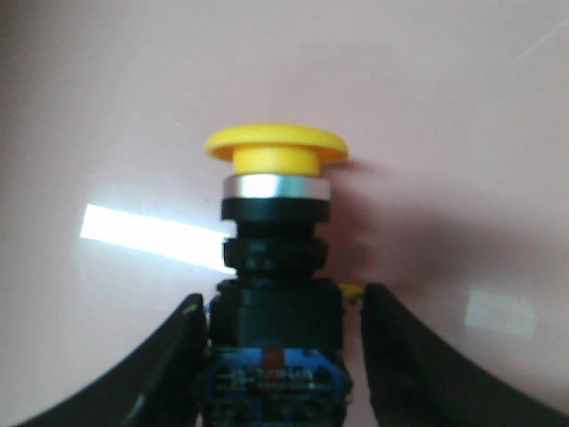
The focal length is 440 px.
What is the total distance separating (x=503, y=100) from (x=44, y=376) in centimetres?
17.6

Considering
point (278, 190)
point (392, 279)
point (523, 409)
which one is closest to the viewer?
point (523, 409)

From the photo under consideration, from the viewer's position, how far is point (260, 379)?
0.090m

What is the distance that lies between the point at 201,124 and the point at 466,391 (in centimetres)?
11.1

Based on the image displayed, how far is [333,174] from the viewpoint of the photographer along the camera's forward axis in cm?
14.7

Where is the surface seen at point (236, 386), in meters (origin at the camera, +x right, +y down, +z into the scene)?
(-0.007, 0.030, 0.071)

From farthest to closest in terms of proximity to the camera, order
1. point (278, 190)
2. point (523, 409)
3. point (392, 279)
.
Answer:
point (392, 279)
point (278, 190)
point (523, 409)

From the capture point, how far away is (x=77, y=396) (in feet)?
0.236

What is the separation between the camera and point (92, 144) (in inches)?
5.79

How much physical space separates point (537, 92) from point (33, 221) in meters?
0.174

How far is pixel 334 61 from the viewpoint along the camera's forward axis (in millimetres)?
150

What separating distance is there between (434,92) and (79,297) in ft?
0.446

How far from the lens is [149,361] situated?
3.22 inches

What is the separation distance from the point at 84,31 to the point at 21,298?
0.091 meters

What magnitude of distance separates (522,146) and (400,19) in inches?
2.35

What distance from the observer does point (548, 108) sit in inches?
5.88

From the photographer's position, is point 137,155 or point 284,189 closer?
point 284,189

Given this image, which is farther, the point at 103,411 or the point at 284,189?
the point at 284,189

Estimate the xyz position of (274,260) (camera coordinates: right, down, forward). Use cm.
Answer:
(-0.2, 1.3, 10.0)

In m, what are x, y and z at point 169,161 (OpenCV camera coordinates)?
(-0.038, -0.014, 0.147)

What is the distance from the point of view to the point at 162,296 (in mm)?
143

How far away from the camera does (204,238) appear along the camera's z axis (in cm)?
14.5

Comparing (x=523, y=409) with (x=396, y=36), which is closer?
(x=523, y=409)
